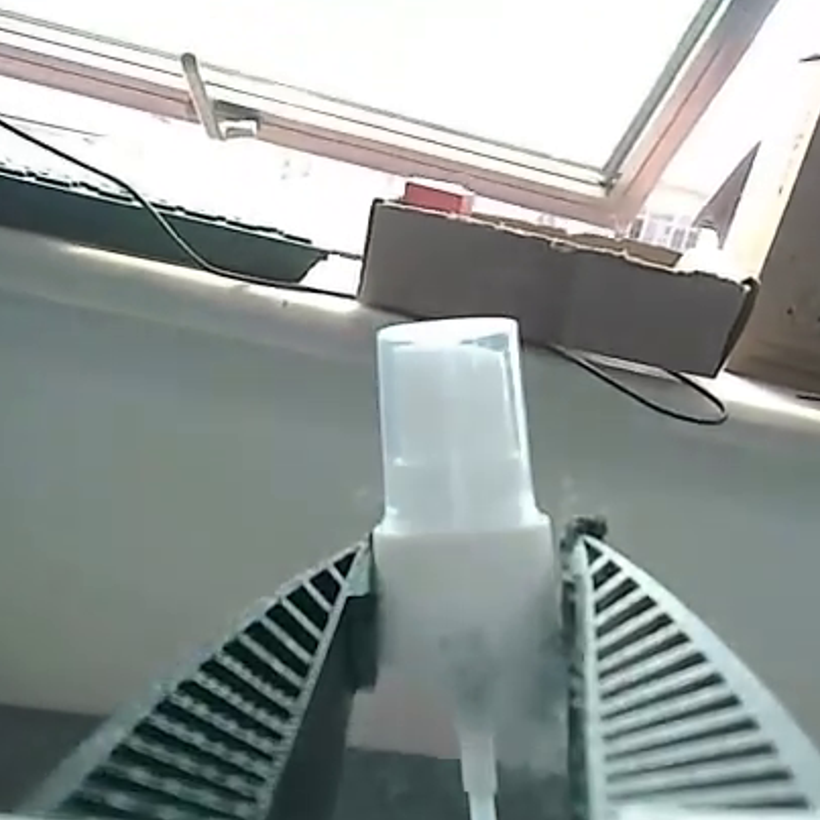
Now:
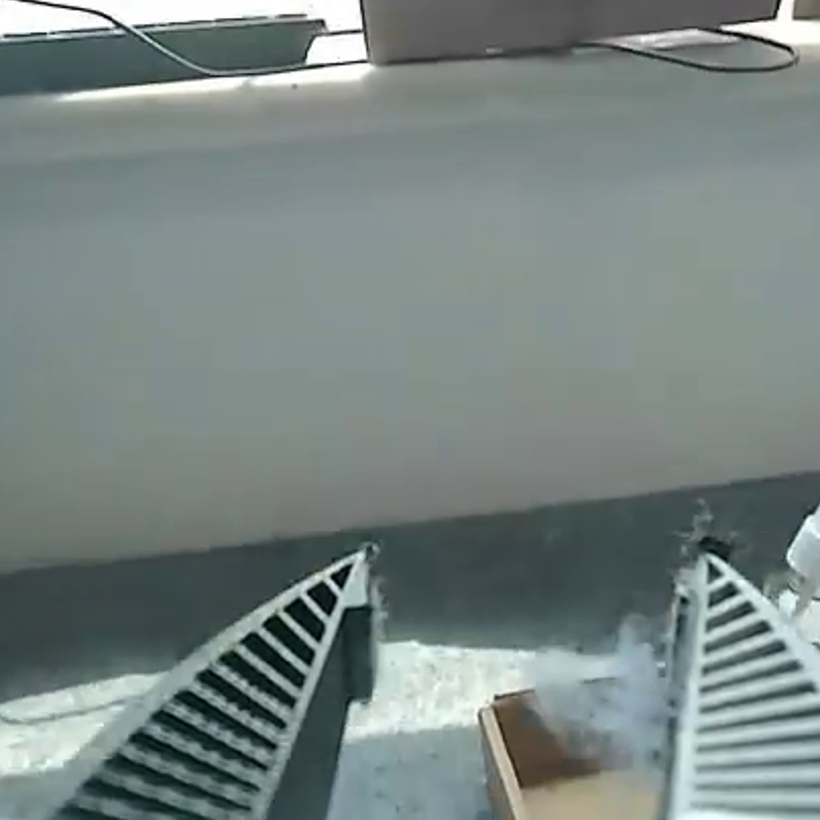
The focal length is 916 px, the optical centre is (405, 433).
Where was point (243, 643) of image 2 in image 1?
on the gripper
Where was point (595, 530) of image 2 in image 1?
[445, 794]
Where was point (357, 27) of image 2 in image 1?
[354, 265]
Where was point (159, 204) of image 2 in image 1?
[120, 364]
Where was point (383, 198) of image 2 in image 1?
[333, 419]
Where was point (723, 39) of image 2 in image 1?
[664, 376]
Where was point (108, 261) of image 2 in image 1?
[50, 401]
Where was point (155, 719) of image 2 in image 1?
on the gripper
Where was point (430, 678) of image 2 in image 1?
out of view
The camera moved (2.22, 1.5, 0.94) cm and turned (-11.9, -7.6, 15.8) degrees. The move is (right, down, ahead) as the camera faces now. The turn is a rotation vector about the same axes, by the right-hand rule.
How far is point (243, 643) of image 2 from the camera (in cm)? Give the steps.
Same point in image 1: it moves with the camera, so can't triangulate
Depth ≈ 11.3 cm
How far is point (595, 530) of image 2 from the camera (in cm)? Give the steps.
Same point in image 1: (445, 794)
Lens distortion: small
Without the rotation = (445, 794) rotated by (11.9, 7.6, -15.8) degrees = (630, 556)
Parallax in x = 630 - 595 = 35 px
Pixels from centre = 630 - 405 = 225 px
Depth = (focal length * move right - pixels from centre * move ahead) / parallax = (916 * 2.22 - 225 * 0.94) / 35 = (2033.52 - 211.5) / 35 = 1822.02 / 35 = 52.1 cm
